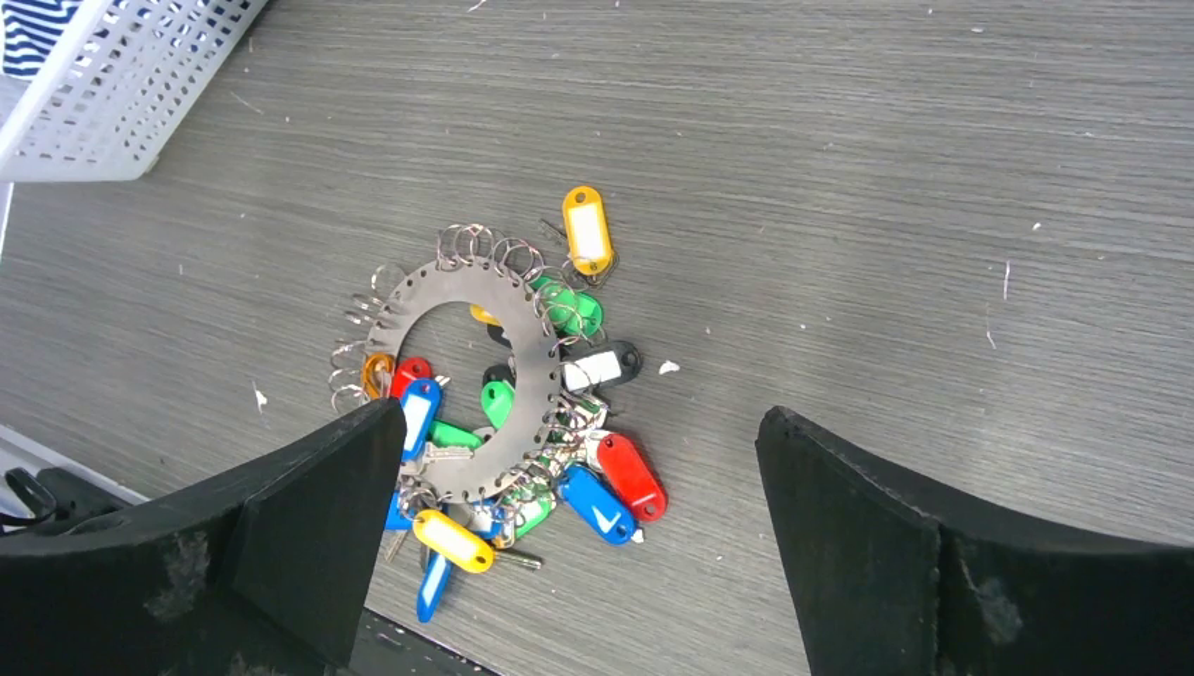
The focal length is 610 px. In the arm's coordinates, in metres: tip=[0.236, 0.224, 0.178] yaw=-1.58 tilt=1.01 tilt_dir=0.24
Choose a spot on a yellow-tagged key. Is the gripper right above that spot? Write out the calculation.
Yellow-tagged key: pixel (441, 534)
Going straight down, the gripper lands at: (703, 407)
Gap right in the picture ≈ -0.139 m
Gap up in the picture ≈ -0.068 m
Picture right, in the arm's axes = (cos(yaw), sin(yaw)) = (cos(-1.58), sin(-1.58)) = (-0.009, -1.000)
Picture up, in the arm's axes = (-sin(yaw), cos(yaw)) = (1.000, -0.009)
Move = gap right * picture right + gap up * picture up = -0.139 * (-0.009, -1.000) + (-0.068) * (1.000, -0.009) = (-0.067, 0.140) m
New position = tip + move = (0.236, 0.224) + (-0.067, 0.140) = (0.169, 0.364) m
Distance to move = sqrt((-0.067)^2 + 0.140^2) = 0.155 m
Lined up (within 0.02 m)? 0.155 >= 0.02, so no
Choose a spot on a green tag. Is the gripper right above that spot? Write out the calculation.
Green tag: pixel (445, 435)
Going straight down, the gripper lands at: (703, 407)
Gap right in the picture ≈ -0.146 m
Gap up in the picture ≈ -0.016 m
Picture right, in the arm's axes = (cos(yaw), sin(yaw)) = (cos(-1.58), sin(-1.58)) = (-0.009, -1.000)
Picture up, in the arm's axes = (-sin(yaw), cos(yaw)) = (1.000, -0.009)
Move = gap right * picture right + gap up * picture up = -0.146 * (-0.009, -1.000) + (-0.016) * (1.000, -0.009) = (-0.015, 0.146) m
New position = tip + move = (0.236, 0.224) + (-0.015, 0.146) = (0.221, 0.370) m
Distance to move = sqrt((-0.015)^2 + 0.146^2) = 0.147 m
Lined up (within 0.02 m)? 0.147 >= 0.02, so no
